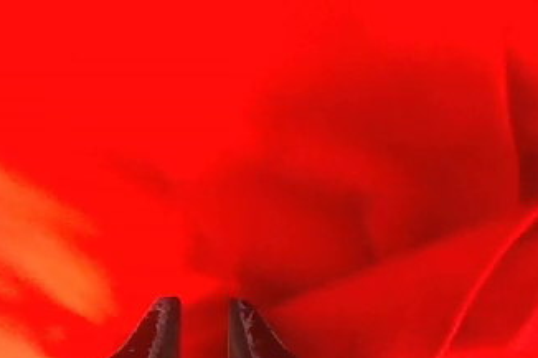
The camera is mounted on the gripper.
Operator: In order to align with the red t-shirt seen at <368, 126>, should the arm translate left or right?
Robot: right
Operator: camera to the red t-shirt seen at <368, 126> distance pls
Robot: about 12.9 centimetres
